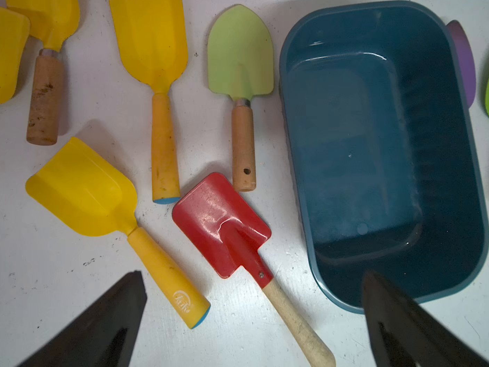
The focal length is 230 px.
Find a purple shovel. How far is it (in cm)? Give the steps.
Position in the image: (470, 72)
Opposite edges: (454, 20), (474, 97)
Apparent span = √((474 − 454)² + (97 − 20)²) = 80 px
Physical span ≈ 8.9 cm
Distance from the camera = focal length × physical span / apparent span = 230 × 8.9 / 80 = 25.6 cm
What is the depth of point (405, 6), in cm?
21.1
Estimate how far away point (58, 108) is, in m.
0.226
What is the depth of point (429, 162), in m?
0.251
